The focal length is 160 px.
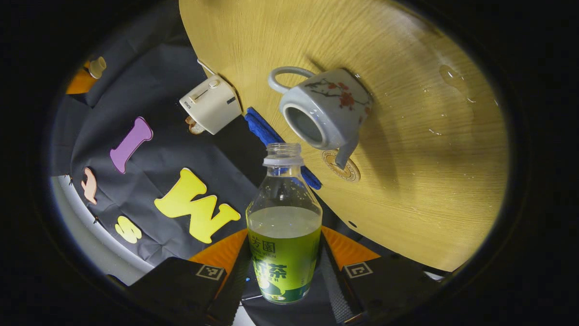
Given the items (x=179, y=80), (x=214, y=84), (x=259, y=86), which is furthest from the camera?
(x=179, y=80)

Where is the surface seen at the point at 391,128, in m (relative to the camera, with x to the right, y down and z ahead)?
(0.102, -0.039, 0.126)

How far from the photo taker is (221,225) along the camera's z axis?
583 millimetres

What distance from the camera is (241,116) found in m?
0.58

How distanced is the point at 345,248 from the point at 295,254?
34 mm

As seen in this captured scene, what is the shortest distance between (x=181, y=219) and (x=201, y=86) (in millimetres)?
622

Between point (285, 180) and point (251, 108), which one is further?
point (251, 108)

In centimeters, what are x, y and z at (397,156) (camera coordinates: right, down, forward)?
(12.4, -0.9, 14.7)

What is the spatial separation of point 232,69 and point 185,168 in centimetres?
46.6

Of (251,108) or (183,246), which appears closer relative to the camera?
(251,108)

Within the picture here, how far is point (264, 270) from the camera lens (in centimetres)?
9.3

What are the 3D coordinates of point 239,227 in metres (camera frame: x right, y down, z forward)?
(-0.219, 0.328, 0.609)

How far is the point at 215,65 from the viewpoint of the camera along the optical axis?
320 mm

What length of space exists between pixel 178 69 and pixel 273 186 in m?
0.68

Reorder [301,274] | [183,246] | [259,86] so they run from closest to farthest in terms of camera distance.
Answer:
[301,274] < [259,86] < [183,246]

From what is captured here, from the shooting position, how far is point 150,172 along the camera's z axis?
0.47 m

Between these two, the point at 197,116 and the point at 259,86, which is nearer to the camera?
the point at 259,86

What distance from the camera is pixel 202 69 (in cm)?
46.1

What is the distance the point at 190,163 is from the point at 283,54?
1.858 ft

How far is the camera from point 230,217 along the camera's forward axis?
58.8cm

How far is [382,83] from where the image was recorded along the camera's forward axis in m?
0.09

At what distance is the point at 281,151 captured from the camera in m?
0.10

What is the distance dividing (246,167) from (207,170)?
159mm
